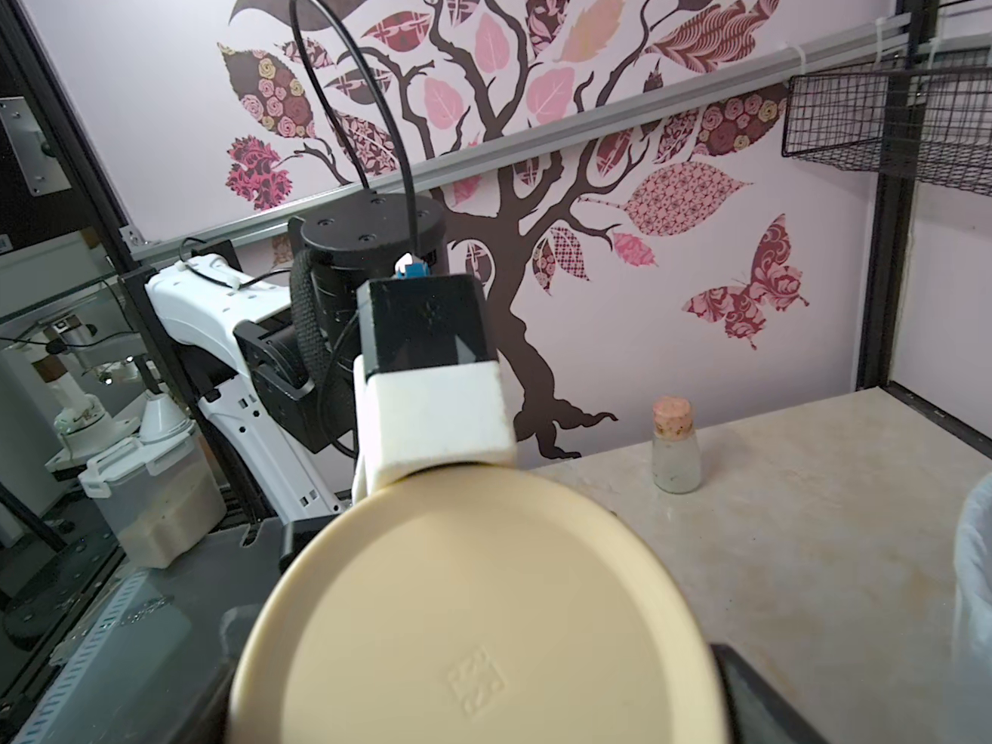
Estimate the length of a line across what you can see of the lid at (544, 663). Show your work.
True size ~ 7.2 cm
Endpoints: (240, 663), (714, 663)
Size in pixels = 714 - 240 = 474 px
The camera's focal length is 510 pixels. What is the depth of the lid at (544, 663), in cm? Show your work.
Depth = focal length * true size / size in pixels = 510 * 7.2 / 474 = 7.7 cm
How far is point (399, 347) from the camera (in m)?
0.114
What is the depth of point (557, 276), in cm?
73.8
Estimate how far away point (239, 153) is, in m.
0.647
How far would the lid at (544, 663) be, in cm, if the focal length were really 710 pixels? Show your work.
Depth = focal length * true size / size in pixels = 710 * 7.2 / 474 = 10.8 cm
